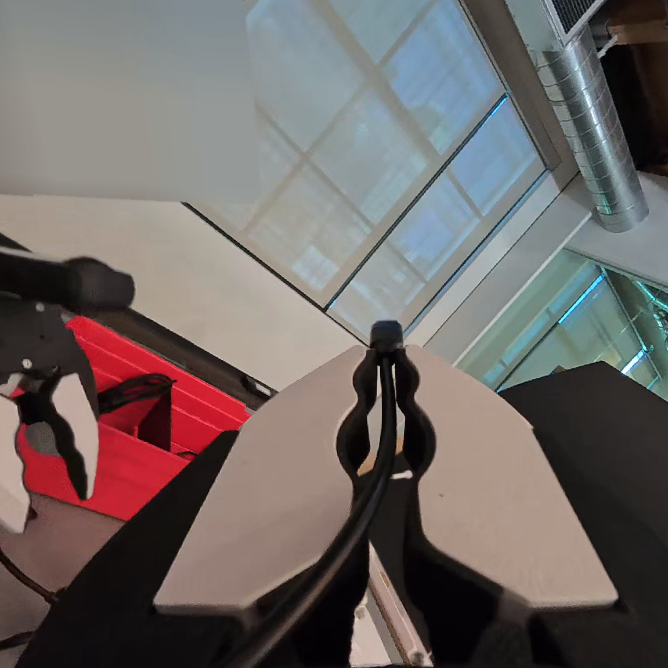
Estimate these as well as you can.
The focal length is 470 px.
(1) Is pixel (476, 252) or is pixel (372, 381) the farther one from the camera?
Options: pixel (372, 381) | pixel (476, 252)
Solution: pixel (476, 252)
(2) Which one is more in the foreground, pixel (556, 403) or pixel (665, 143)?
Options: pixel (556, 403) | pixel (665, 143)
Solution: pixel (556, 403)
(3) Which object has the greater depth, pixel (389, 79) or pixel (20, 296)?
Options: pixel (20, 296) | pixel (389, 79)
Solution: pixel (389, 79)
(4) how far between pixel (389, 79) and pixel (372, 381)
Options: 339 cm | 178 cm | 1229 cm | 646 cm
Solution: 339 cm
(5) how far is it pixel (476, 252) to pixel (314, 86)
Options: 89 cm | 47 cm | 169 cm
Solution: 169 cm
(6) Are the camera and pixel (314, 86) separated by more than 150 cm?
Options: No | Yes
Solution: Yes
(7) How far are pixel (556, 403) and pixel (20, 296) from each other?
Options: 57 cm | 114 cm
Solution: 57 cm
